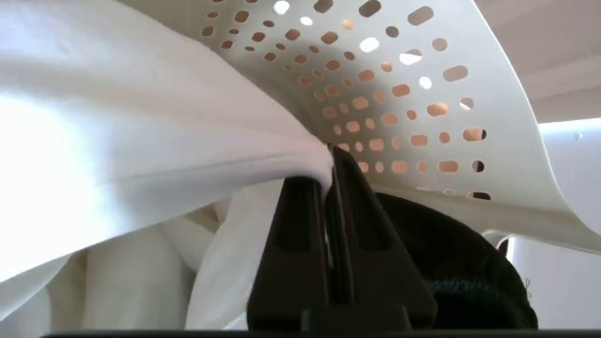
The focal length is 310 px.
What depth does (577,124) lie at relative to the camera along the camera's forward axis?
0.67 metres

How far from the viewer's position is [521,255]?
2.238 feet

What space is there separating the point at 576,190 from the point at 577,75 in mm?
236

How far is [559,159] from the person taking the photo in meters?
0.68

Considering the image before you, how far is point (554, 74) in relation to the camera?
57.8cm

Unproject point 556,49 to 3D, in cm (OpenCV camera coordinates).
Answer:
(43.5, -20.2, 51.5)

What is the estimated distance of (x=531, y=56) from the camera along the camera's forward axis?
547 mm

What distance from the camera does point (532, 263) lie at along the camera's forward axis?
663 mm

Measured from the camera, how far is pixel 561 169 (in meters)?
0.67

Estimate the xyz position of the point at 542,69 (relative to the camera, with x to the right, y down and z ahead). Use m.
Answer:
(0.457, -0.185, 0.571)

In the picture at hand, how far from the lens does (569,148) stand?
663 millimetres

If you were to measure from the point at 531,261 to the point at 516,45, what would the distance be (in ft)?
1.50

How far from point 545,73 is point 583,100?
0.435 feet

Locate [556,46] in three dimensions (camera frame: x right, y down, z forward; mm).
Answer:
(429, -203, 508)

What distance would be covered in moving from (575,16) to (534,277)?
0.51m

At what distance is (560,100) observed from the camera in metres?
0.65
